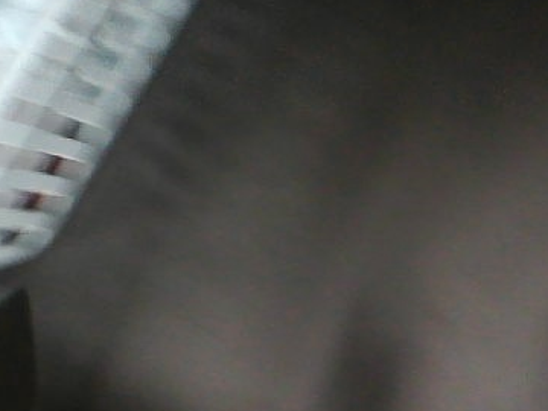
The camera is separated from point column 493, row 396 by 0.34 meters.
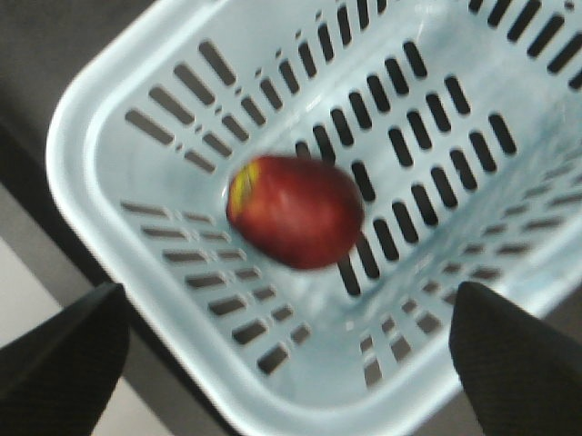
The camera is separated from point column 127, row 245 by 0.20 meters.
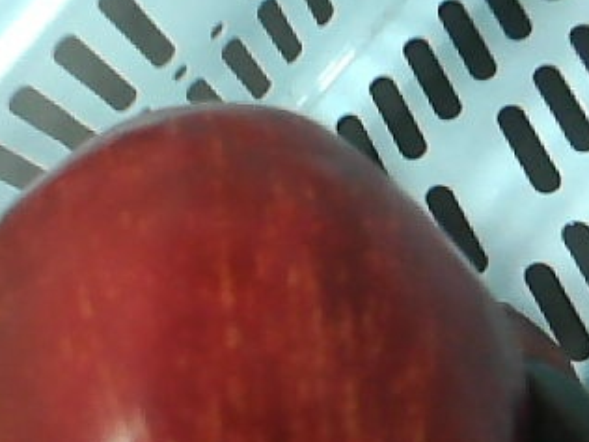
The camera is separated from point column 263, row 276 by 0.09 meters.
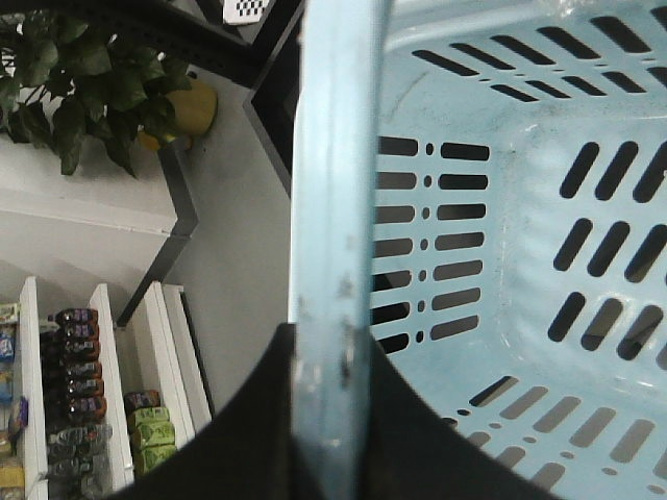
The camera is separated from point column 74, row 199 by 2.26 meters.
